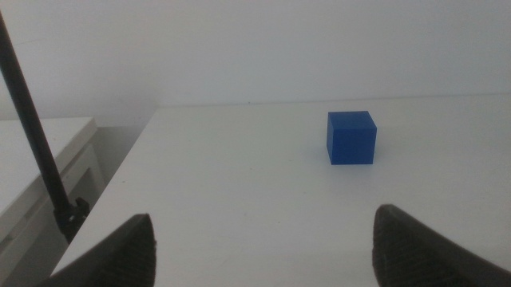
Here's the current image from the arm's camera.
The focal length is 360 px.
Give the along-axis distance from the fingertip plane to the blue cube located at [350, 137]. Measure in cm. 31.6 centimeters
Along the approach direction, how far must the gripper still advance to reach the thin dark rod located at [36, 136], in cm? 29.4 centimeters
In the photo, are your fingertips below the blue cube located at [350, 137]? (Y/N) Y
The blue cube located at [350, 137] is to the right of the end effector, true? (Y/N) Y
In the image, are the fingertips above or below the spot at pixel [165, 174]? below
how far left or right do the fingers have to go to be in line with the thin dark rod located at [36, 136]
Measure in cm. 25.6 centimeters to the left
